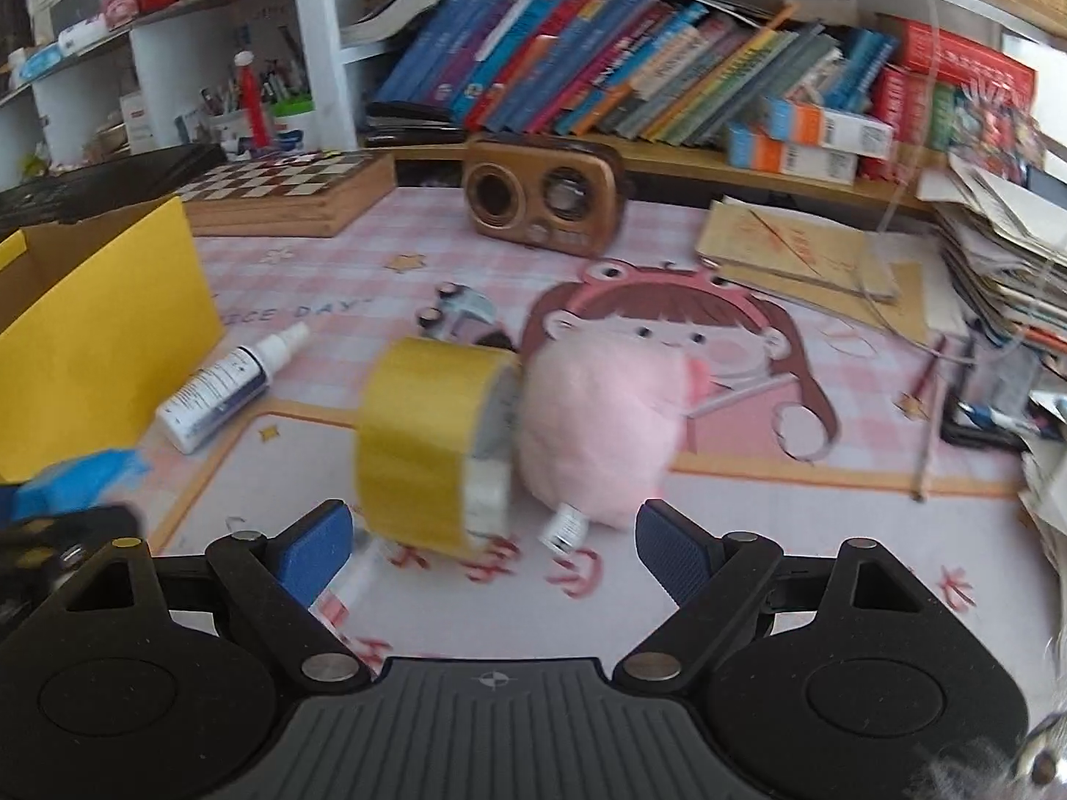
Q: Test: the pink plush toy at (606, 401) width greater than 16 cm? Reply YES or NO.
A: NO
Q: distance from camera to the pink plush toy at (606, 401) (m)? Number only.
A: 0.201
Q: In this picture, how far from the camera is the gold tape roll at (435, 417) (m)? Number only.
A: 0.182
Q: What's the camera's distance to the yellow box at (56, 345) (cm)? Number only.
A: 23.0
